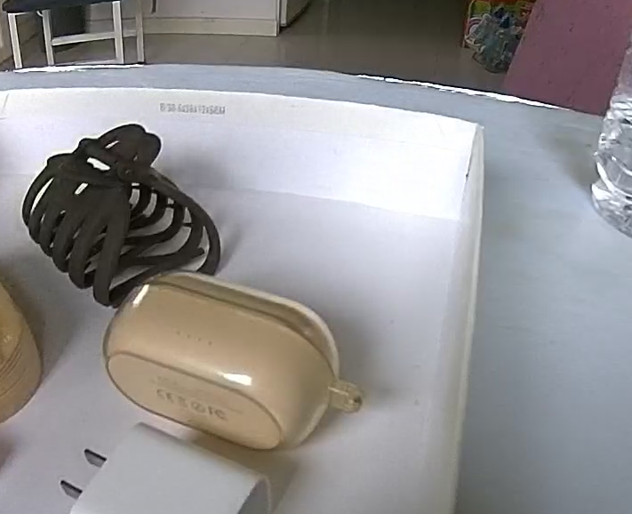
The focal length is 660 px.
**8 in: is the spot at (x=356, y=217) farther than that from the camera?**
yes

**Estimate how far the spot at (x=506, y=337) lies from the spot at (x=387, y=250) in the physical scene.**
I'd say 6.6 cm.

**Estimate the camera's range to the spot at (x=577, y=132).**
It's 39.7 cm away.

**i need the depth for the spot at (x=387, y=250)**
Its depth is about 28.4 cm.

